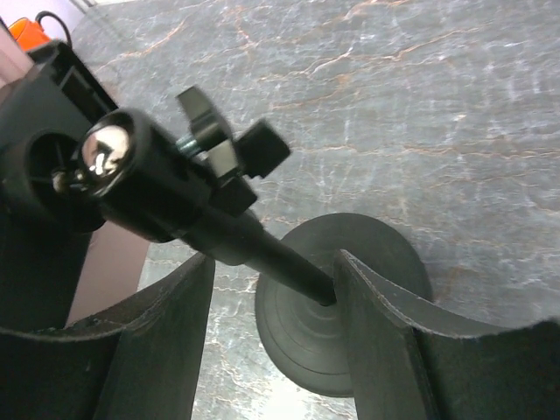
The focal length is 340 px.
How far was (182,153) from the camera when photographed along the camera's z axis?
0.091m

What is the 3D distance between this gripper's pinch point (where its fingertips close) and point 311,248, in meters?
0.081

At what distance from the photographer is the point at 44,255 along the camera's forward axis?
0.300 ft

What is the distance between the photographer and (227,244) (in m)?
0.115

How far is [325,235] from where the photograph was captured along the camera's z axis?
0.747 feet

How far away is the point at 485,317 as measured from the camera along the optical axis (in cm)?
18.1

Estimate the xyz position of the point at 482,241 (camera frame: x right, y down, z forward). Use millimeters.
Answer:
(118, 17, 197)

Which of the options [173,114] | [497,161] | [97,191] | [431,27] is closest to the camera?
[97,191]

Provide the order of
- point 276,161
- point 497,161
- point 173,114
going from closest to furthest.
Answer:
point 276,161 → point 497,161 → point 173,114

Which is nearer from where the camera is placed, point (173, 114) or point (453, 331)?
point (453, 331)

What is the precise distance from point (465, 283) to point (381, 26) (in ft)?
0.760

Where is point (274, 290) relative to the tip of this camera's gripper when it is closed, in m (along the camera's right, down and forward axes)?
(-0.001, 0.032, 0.079)

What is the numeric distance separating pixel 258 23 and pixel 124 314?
38.8cm

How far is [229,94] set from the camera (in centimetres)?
35.8

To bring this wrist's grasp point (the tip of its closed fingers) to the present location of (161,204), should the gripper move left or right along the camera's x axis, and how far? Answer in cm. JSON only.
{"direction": "left", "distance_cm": 2.8}

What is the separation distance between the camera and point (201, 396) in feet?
0.769

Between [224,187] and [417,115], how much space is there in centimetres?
20.0

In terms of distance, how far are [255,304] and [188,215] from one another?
0.164m

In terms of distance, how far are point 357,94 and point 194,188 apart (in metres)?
0.225

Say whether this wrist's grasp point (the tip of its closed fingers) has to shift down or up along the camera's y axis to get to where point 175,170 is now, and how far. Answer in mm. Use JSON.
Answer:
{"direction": "up", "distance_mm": 31}

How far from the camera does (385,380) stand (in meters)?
0.082

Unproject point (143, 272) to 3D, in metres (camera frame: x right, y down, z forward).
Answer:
(-0.122, 0.055, 0.307)

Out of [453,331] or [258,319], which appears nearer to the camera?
[453,331]

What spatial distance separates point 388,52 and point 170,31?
33.3cm

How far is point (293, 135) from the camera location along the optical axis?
0.295 meters

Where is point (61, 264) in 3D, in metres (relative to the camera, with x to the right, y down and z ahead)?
(-0.061, 0.015, 0.096)

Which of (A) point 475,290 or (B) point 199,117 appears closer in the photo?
(B) point 199,117
